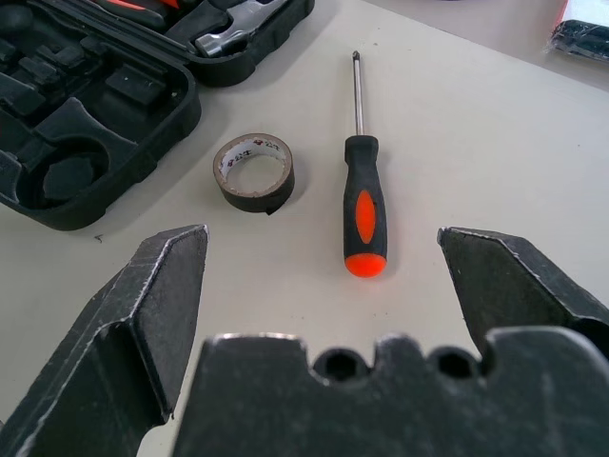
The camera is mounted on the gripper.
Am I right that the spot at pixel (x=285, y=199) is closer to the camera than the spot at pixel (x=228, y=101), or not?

Yep

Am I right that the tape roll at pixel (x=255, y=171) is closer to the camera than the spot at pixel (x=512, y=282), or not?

Nope

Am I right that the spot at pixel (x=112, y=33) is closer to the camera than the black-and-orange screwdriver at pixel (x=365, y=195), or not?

Nope

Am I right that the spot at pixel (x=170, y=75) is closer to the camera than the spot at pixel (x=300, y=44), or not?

Yep

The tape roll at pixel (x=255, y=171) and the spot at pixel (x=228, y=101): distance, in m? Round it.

0.07 meters

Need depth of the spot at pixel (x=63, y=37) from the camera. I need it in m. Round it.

0.29 meters

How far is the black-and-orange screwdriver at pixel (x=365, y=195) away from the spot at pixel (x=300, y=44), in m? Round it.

0.17 meters

